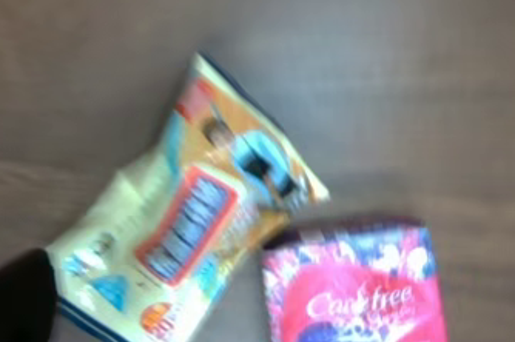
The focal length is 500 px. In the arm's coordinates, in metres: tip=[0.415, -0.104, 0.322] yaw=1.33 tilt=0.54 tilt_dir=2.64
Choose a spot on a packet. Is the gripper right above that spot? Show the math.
Packet: pixel (202, 199)
Spot straight below the gripper: (225, 169)
Gap right in the picture ≈ -0.016 m
Gap up in the picture ≈ -0.022 m
Picture right, in the arm's axes = (cos(yaw), sin(yaw)) = (cos(1.33), sin(1.33)) = (0.238, 0.971)
Picture up, in the arm's axes = (-sin(yaw), cos(yaw)) = (-0.971, 0.238)
Move = gap right × picture right + gap up × picture up = -0.016 × (0.238, 0.971) + (-0.022) × (-0.971, 0.238) = (0.018, -0.021) m
Goal = tip + move = (0.415, -0.104) + (0.018, -0.021) = (0.433, -0.125) m
Distance to move = √(0.018² + (-0.021)²) = 0.028 m
Lined up (within 0.02 m)? 0.028 ≥ 0.02, so no
